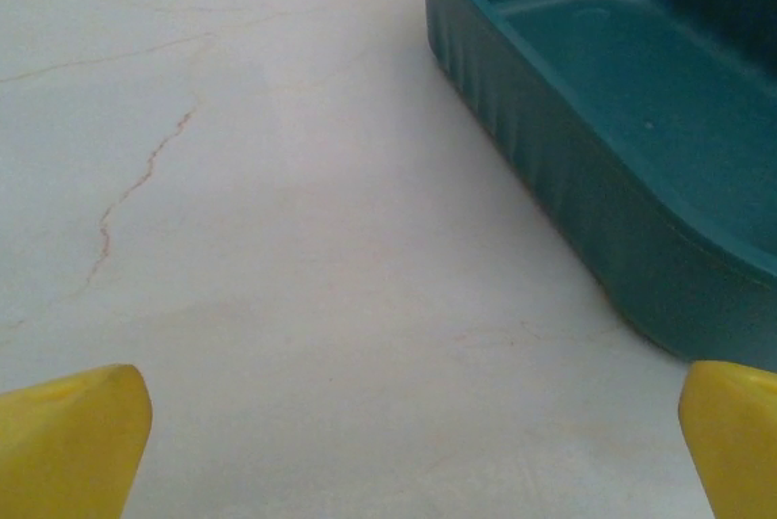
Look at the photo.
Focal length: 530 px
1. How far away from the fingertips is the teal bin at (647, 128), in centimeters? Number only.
18.5
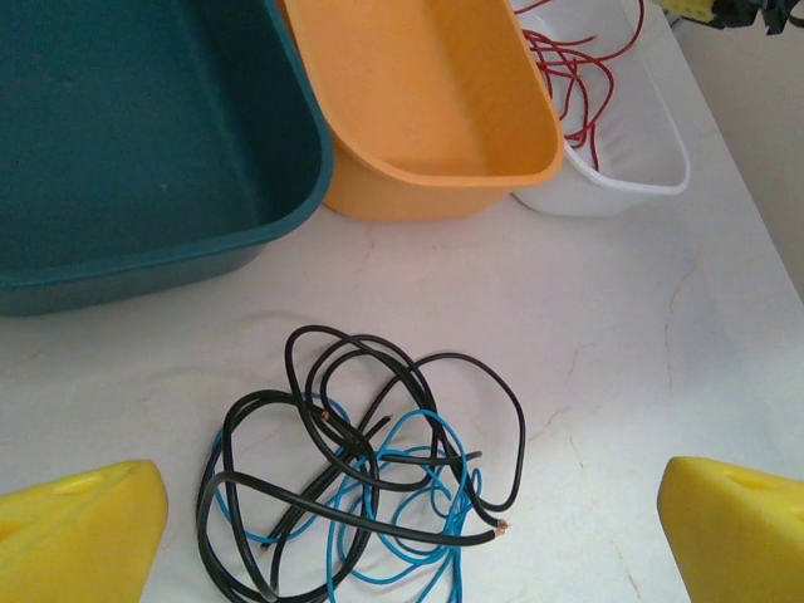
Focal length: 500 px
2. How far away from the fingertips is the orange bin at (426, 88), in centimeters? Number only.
32.0
